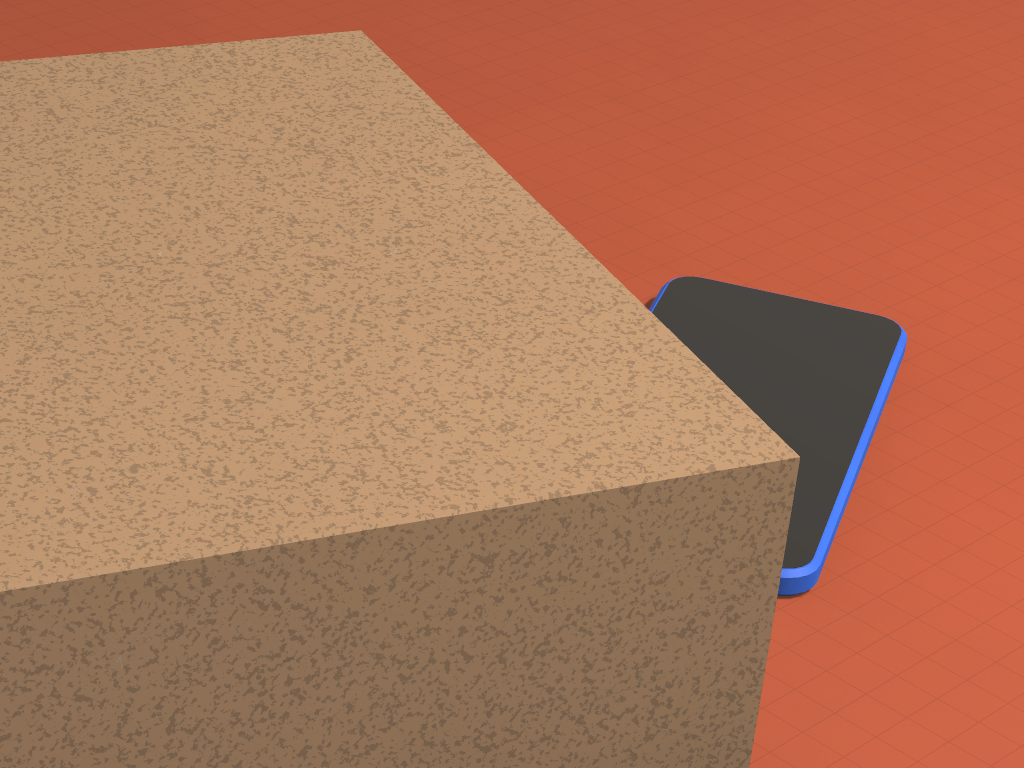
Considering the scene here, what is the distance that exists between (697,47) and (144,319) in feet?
1.560

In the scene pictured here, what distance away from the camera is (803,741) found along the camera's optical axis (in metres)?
0.642

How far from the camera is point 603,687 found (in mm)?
566

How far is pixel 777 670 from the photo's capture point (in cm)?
66.7

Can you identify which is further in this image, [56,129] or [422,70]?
[422,70]

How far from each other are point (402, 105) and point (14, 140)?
3.95 inches

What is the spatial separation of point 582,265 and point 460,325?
44mm

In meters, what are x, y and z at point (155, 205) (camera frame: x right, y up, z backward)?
(-0.082, 0.041, -0.632)

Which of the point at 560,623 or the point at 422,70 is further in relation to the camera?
the point at 422,70

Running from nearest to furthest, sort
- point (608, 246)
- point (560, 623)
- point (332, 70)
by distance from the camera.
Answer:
1. point (560, 623)
2. point (332, 70)
3. point (608, 246)

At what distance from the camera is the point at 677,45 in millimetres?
1022

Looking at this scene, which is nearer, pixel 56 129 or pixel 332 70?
pixel 56 129

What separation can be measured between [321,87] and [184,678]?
0.226 metres

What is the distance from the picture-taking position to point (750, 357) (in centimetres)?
79.1

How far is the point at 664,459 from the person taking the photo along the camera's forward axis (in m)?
0.552

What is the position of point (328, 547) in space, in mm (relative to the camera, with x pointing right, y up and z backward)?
(-35, -31, -518)

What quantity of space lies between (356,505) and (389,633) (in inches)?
1.08

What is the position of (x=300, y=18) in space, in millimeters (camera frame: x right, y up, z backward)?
(-78, 135, -1011)

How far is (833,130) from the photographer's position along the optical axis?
964 mm

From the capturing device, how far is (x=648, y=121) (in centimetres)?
95.6

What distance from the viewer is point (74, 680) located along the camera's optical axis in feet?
1.663

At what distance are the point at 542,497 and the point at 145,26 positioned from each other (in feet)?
1.638

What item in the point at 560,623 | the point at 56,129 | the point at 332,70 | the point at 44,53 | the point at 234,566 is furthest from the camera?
the point at 44,53
